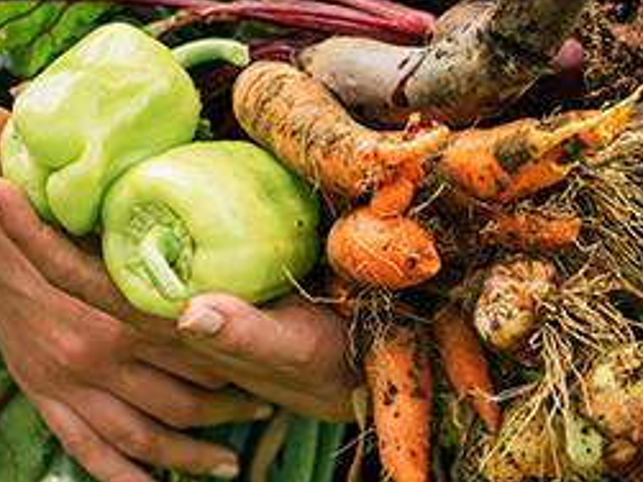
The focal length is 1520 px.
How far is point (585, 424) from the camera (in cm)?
57.7
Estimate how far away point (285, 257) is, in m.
0.588
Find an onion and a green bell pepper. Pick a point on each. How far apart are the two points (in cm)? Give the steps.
Onion: at (634, 419), depth ≈ 56.5 cm
Green bell pepper: at (101, 119), depth ≈ 56.3 cm
Gap in the image plane ≈ 22.7 cm
Depth gap = 56.5 - 56.3 = 0.2 cm
Total distance = √(gap in the image plane² + depth gap²) = √(22.7² + 0.2²) = 22.7 cm
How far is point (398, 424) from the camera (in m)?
0.592
